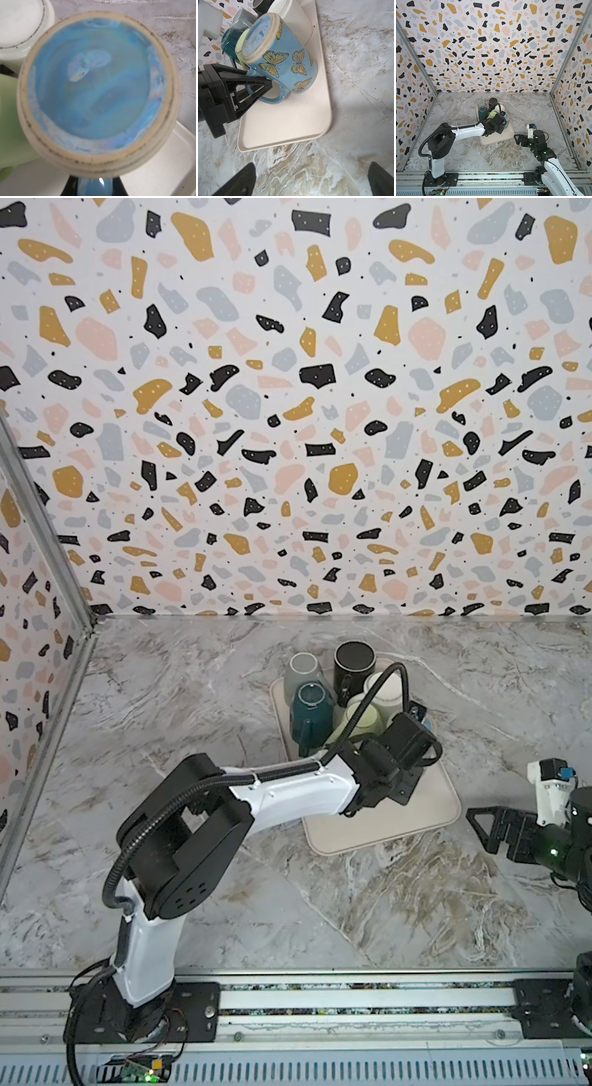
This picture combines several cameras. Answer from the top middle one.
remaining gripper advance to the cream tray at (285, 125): 13.8 centimetres
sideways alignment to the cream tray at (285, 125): 5.9 centimetres left
